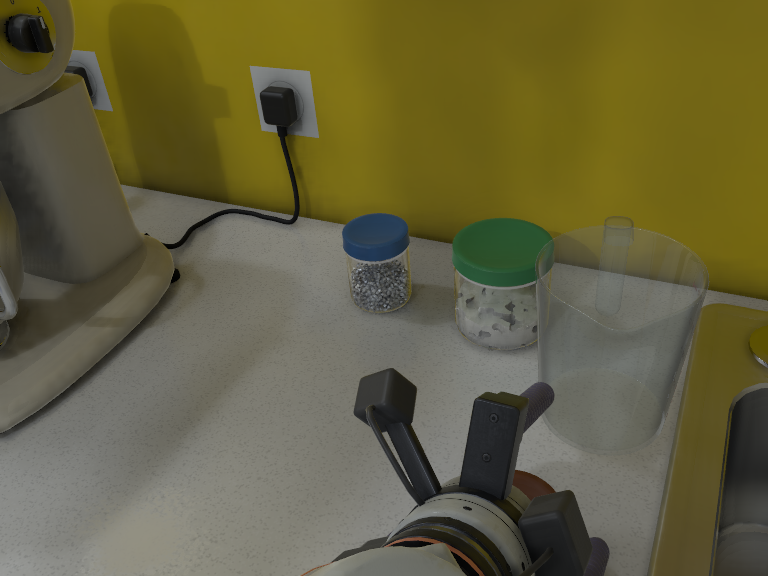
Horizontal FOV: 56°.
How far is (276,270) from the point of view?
818 millimetres

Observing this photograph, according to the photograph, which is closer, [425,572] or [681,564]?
[425,572]

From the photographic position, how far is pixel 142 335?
741 mm

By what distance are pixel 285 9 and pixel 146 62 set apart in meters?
0.22

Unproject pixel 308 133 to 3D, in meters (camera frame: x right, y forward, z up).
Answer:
(-0.087, 0.835, 0.178)

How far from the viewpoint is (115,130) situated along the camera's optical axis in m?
0.97

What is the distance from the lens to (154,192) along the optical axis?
997mm

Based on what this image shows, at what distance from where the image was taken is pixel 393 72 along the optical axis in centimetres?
74.4

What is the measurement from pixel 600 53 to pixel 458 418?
0.35m

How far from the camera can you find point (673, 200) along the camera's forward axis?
2.277ft

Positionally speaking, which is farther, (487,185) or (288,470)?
(487,185)

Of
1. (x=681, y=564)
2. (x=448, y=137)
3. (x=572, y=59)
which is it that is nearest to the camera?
(x=681, y=564)

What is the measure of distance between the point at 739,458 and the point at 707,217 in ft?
0.73

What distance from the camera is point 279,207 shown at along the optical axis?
0.92 metres

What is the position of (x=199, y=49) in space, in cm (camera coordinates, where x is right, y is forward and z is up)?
(-21.2, 83.3, 27.4)

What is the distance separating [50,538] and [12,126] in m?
0.37

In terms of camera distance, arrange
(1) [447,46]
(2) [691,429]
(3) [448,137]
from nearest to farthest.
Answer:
(2) [691,429]
(1) [447,46]
(3) [448,137]

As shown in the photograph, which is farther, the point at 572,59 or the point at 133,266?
the point at 133,266

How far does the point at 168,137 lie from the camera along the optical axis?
934mm

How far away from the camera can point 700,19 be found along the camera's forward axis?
23.47 inches

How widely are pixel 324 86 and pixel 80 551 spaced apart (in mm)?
510

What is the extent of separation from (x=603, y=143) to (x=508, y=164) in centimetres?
9.9

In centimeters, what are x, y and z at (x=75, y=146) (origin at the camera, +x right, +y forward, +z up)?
(-30.3, 71.4, 13.9)
